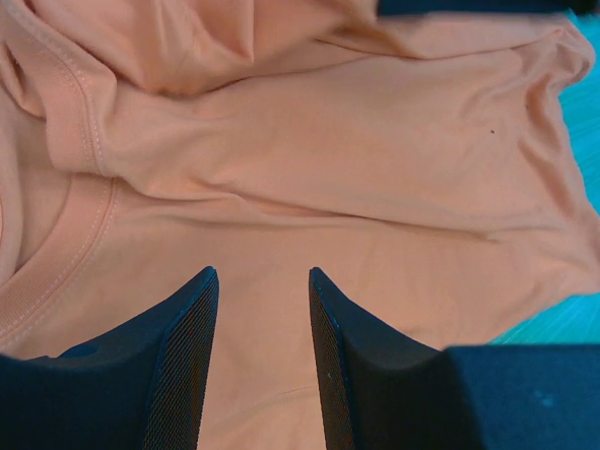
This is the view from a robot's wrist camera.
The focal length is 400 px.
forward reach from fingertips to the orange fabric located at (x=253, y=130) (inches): 5.3
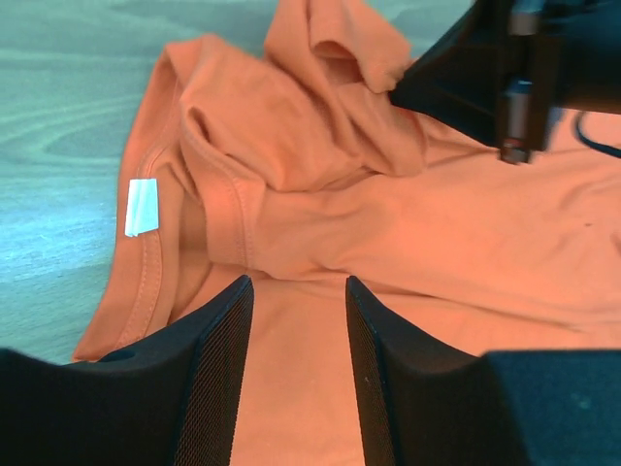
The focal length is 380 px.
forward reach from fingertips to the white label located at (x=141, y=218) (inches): 1.6
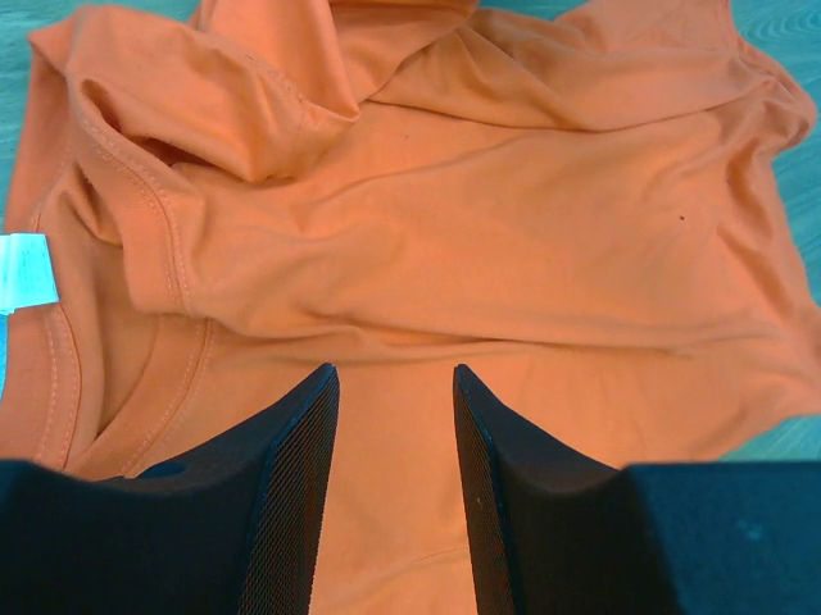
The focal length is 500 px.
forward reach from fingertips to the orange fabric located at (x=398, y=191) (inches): 5.8
